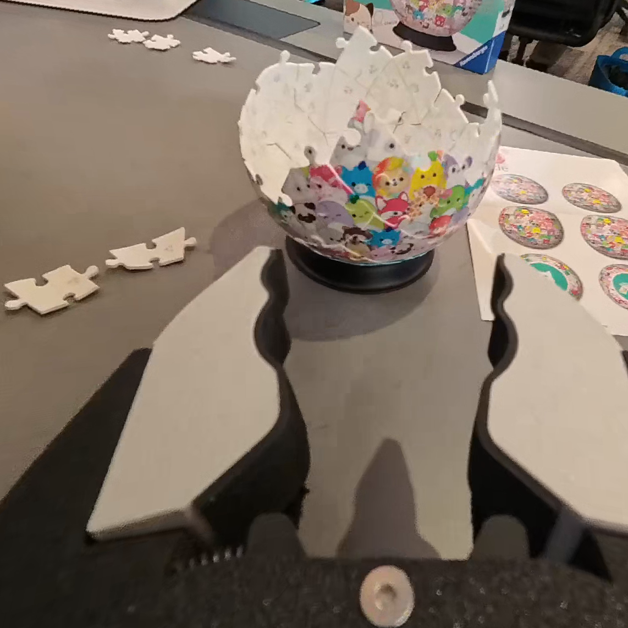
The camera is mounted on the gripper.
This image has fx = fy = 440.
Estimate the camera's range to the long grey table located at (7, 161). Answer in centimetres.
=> 32.6 cm
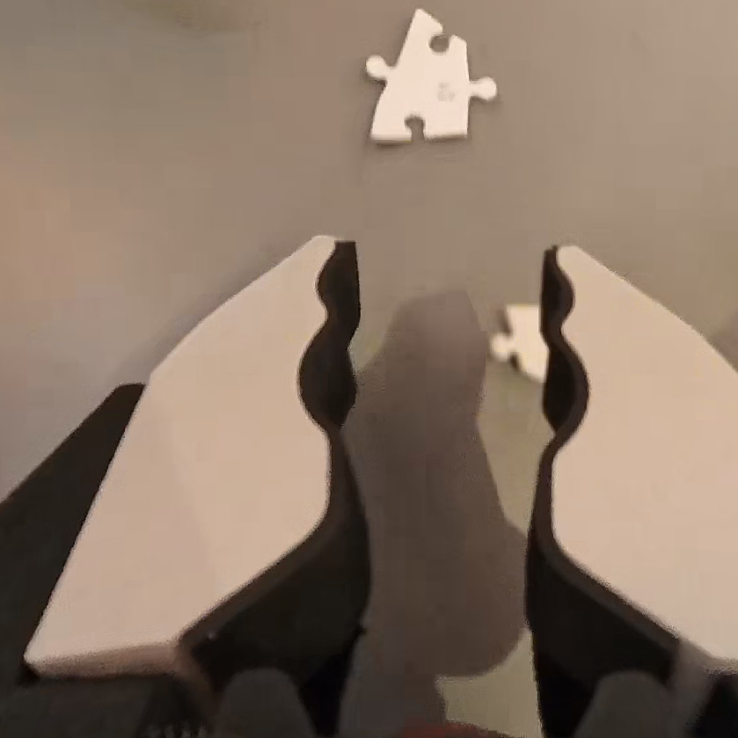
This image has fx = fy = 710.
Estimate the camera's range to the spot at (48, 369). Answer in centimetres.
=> 17.0 cm
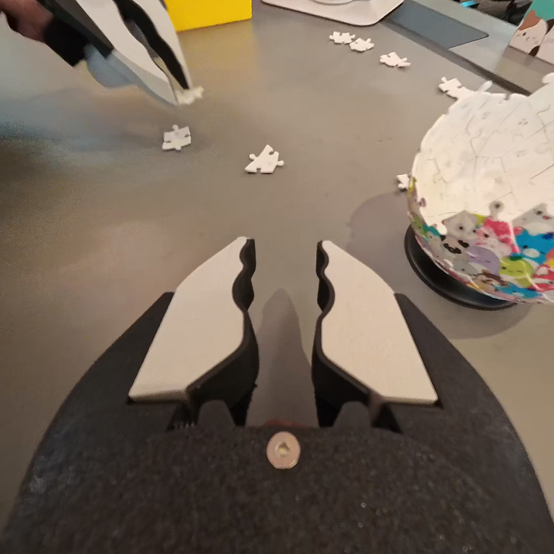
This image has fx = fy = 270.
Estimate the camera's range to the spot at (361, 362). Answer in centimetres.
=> 7.0 cm
